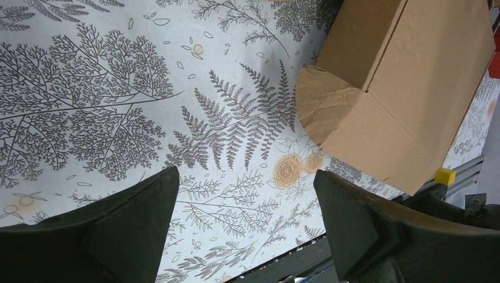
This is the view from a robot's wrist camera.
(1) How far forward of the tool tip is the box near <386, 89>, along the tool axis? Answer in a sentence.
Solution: The forward offset of the box near <386, 89> from the gripper's fingertips along the gripper's pointing direction is 9.4 cm.
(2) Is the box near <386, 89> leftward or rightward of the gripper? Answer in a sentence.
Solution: Compared with the jaws, the box near <386, 89> is off to the right.
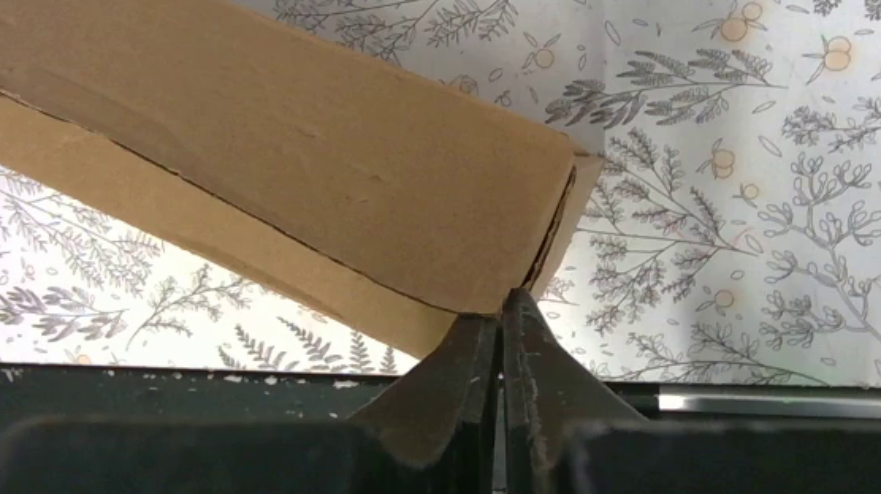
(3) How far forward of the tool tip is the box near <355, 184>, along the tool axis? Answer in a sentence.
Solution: The forward offset of the box near <355, 184> from the gripper's fingertips along the gripper's pointing direction is 1.7 cm.
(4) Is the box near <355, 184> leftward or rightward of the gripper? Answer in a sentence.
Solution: Compared with the jaws, the box near <355, 184> is off to the left.
